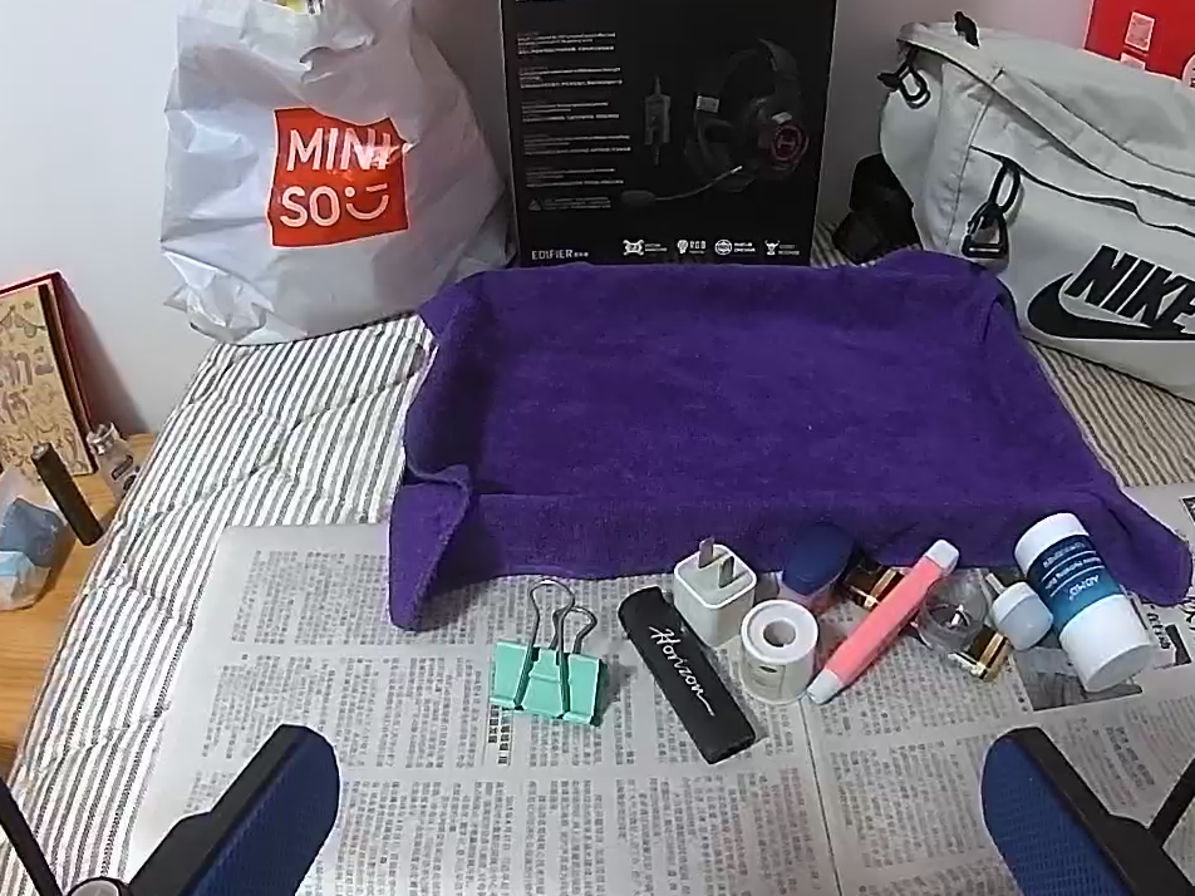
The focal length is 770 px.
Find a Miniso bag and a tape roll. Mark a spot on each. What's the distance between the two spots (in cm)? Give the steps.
Miniso bag: pixel (311, 142), depth ≈ 37.8 cm
Tape roll: pixel (777, 645), depth ≈ 29.2 cm
Gap across the image ≈ 36.4 cm
Depth gap = 37.8 − 29.2 = 8.6 cm
Distance = √(gap across the image² + depth gap²) = √(36.4² + 8.6²) = 37.4 cm
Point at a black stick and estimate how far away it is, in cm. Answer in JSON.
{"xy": [685, 675], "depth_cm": 29.0}
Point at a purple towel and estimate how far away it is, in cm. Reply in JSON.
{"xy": [739, 407], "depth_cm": 41.5}
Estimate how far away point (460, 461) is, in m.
0.370
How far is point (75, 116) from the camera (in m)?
0.471
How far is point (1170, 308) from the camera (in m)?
0.398
